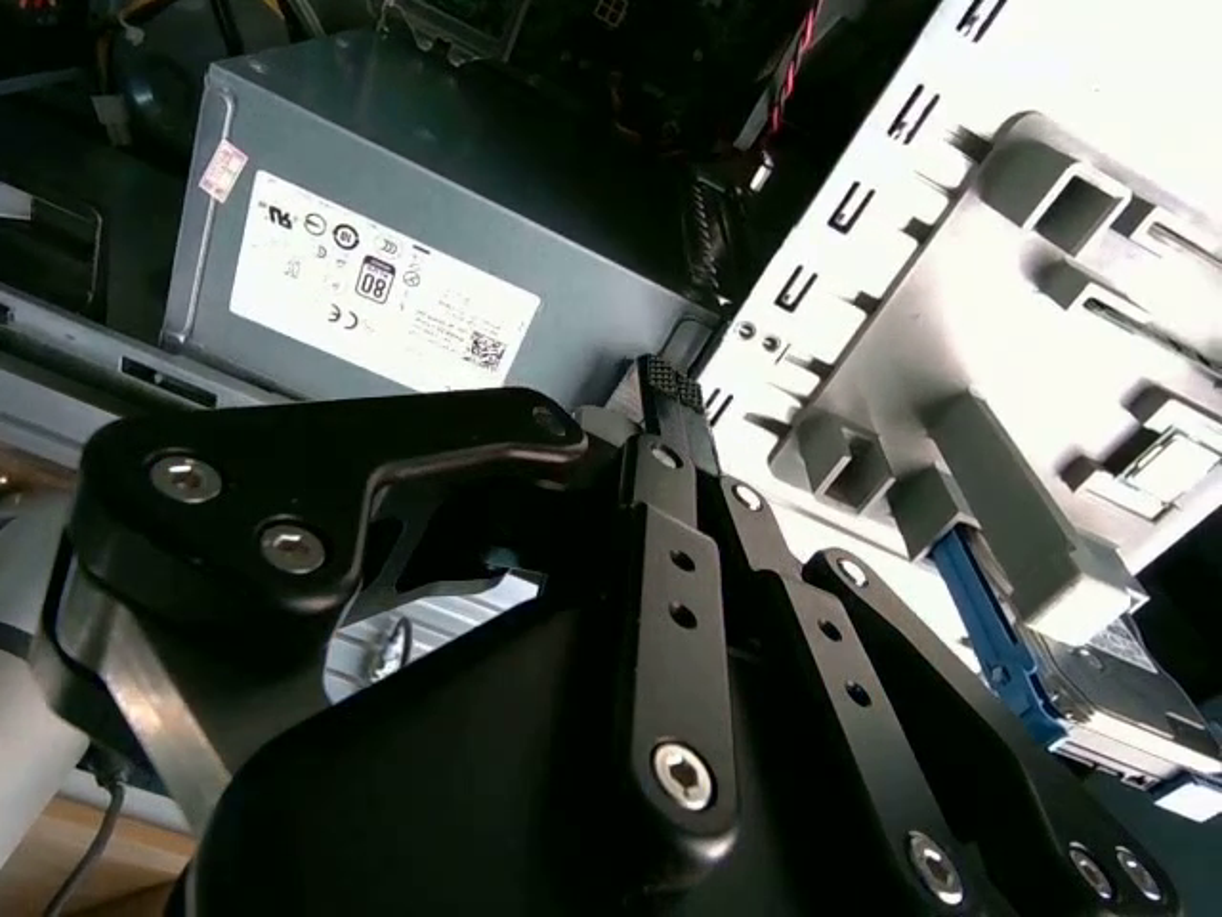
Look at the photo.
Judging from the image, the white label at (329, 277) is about 7.7 cm long.
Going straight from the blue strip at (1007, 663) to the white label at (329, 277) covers 29.9 cm.
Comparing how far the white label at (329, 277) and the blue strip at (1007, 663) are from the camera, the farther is the blue strip.
